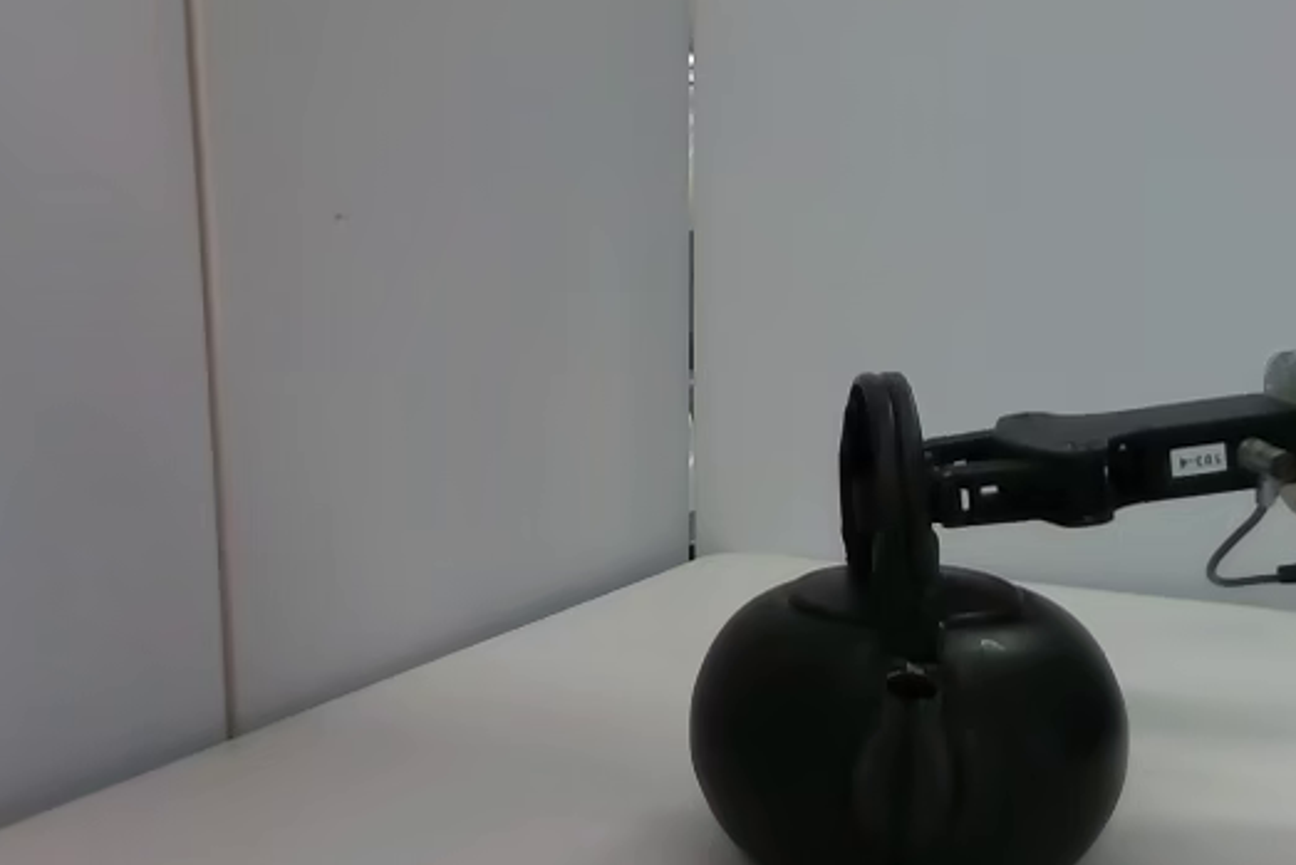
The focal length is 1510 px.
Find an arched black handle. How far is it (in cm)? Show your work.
Location: (885, 529)
Endpoints: (866, 375), (907, 657)
Apparent size = √((907 − 866)² + (657 − 375)²) = 285 px
Real size ≈ 8.6 cm
Distance = focal length × real size / apparent size = 1510 × 8.6 / 285 = 45.6 cm
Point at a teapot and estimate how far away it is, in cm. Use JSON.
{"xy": [908, 720], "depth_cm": 42.0}
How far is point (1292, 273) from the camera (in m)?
0.772
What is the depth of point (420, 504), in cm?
70.8
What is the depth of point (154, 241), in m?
0.561
